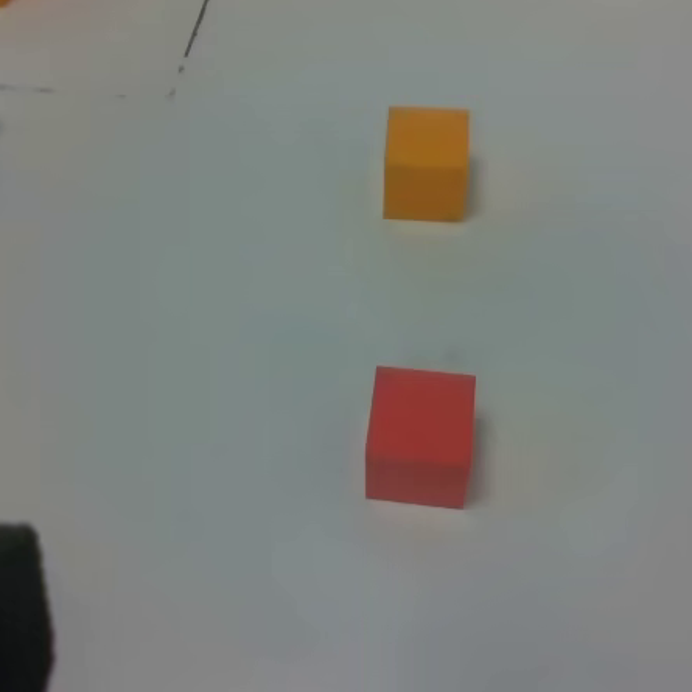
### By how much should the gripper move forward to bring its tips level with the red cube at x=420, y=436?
About 7.6 inches.

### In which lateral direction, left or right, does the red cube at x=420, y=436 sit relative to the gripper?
Right.

